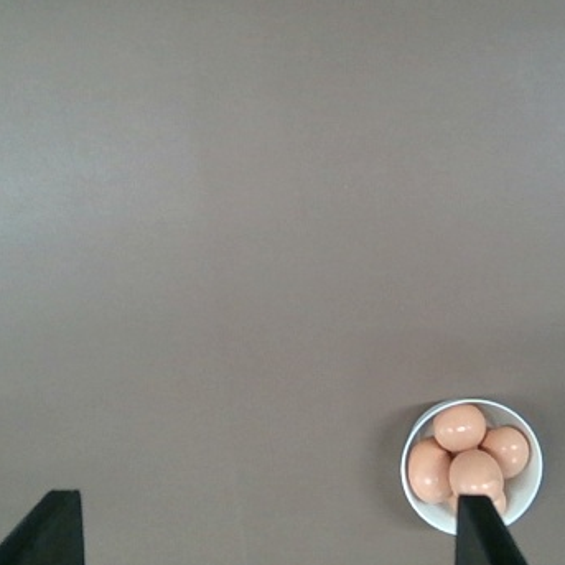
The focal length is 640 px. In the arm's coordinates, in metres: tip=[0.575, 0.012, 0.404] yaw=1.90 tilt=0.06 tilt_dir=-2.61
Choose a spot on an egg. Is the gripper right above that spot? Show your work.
Egg: pixel (462, 422)
Going straight down, the gripper lands at: (306, 318)
Offset right in the picture: about 0.127 m
Offset up in the picture: about -0.082 m
Picture right, in the arm's axes = (cos(yaw), sin(yaw)) = (cos(1.90), sin(1.90)) = (-0.323, 0.946)
Picture up, in the arm's axes = (-sin(yaw), cos(yaw)) = (-0.946, -0.323)
Move = offset right * picture right + offset up * picture up = 0.127 * (-0.323, 0.946) + (-0.082) * (-0.946, -0.323) = (0.037, 0.147) m
Target = tip + move = (0.575, 0.012) + (0.037, 0.147) = (0.612, 0.159) m
Length of the move = sqrt(0.037^2 + 0.147^2) = 0.152 m
Lined up (within 0.02 m)? 0.152 >= 0.02, so no
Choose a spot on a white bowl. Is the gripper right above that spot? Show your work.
White bowl: pixel (522, 488)
Going straight down, the gripper lands at: (306, 318)
Offset right in the picture: about 0.181 m
Offset up in the picture: about -0.141 m
Picture right, in the arm's axes = (cos(yaw), sin(yaw)) = (cos(1.90), sin(1.90)) = (-0.323, 0.946)
Picture up, in the arm's axes = (-sin(yaw), cos(yaw)) = (-0.946, -0.323)
Move = offset right * picture right + offset up * picture up = 0.181 * (-0.323, 0.946) + (-0.141) * (-0.946, -0.323) = (0.075, 0.217) m
Target = tip + move = (0.575, 0.012) + (0.075, 0.217) = (0.650, 0.229) m
Length of the move = sqrt(0.075^2 + 0.217^2) = 0.230 m
Lined up (within 0.02 m)? 0.230 >= 0.02, so no
